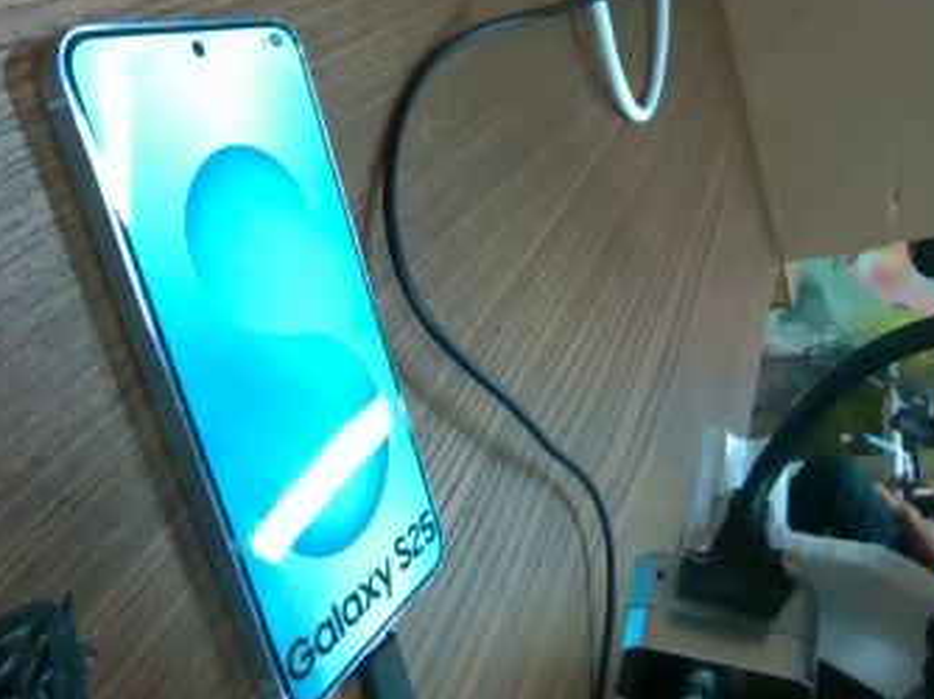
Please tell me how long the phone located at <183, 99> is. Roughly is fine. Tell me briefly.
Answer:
The object referred to as the phone located at <183, 99> is roughly 144 mm long.
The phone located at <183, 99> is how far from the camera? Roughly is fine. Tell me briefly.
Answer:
The camera is separated from the phone located at <183, 99> by 181 mm.
